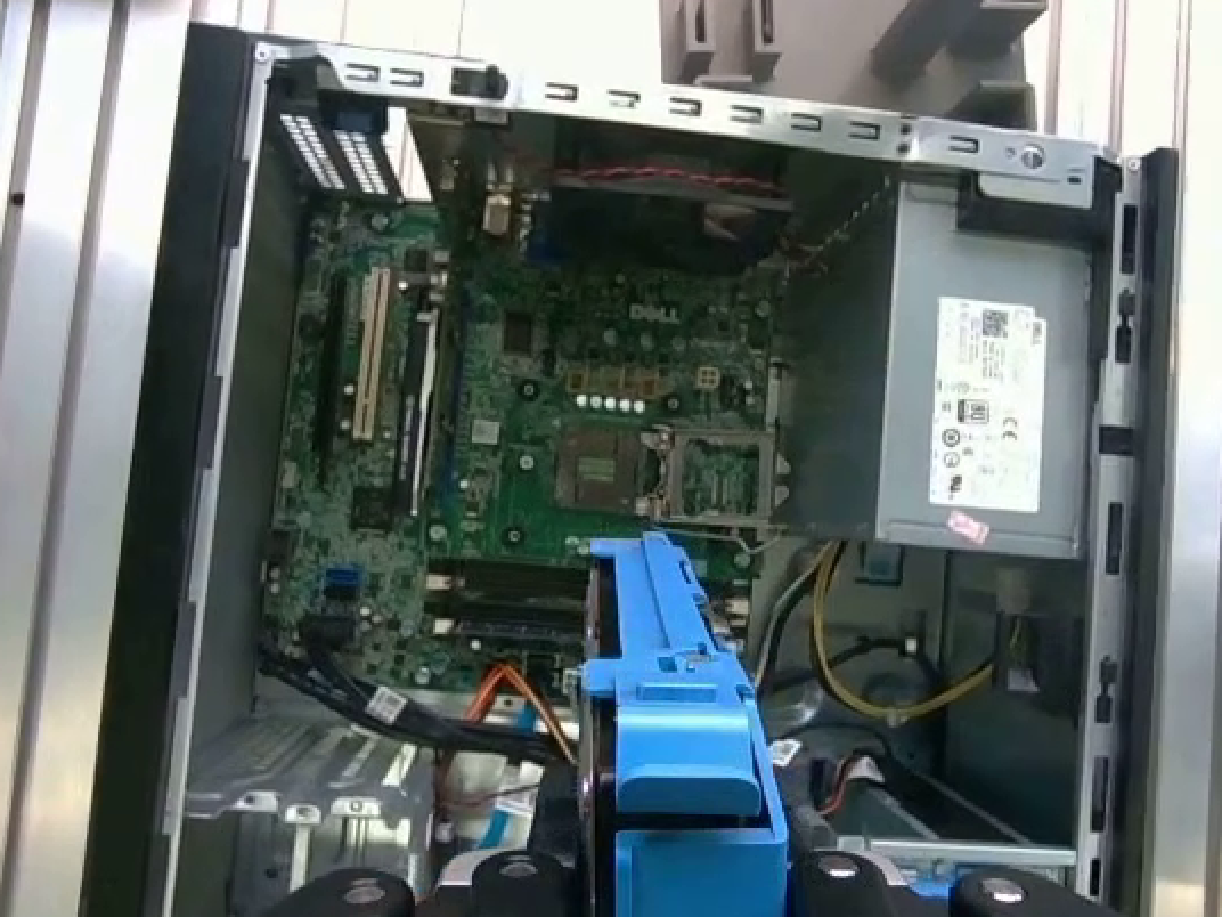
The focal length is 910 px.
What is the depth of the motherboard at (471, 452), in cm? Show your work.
Physical span ≈ 24.7 cm
Edges: (286, 430), (777, 489)
Span in pixels = √((777 - 286)² + (489 - 430)²) = 495 px
Distance from the camera = focal length · physical span / span in pixels = 910 · 24.7 / 495 = 45.4 cm
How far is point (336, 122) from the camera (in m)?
0.339
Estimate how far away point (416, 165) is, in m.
0.460
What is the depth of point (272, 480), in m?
0.446
